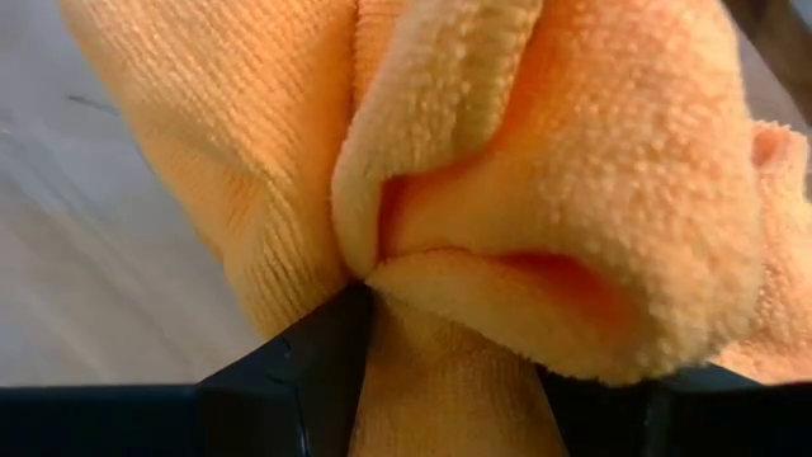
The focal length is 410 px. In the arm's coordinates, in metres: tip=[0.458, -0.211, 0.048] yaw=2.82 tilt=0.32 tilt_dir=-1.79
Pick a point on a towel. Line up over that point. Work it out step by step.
Towel: at (458, 108)
Where the gripper would land: (450, 300)
Offset right in the picture ~ -0.001 m
Offset up in the picture ~ 0.043 m
Picture right, in the arm's axes = (cos(yaw), sin(yaw)) = (cos(2.82), sin(2.82)) = (-0.949, 0.316)
Picture up, in the arm's axes = (-sin(yaw), cos(yaw)) = (-0.316, -0.949)
Move = offset right * picture right + offset up * picture up = -0.001 * (-0.949, 0.316) + 0.043 * (-0.316, -0.949) = (-0.013, -0.041) m
Target = tip + move = (0.458, -0.211) + (-0.013, -0.041) = (0.445, -0.252) m
Distance to move = sqrt((-0.013)**2 + (-0.041)**2) = 0.043 m
Lined up before moving (within 0.02 m)? 0.043 >= 0.02, so no
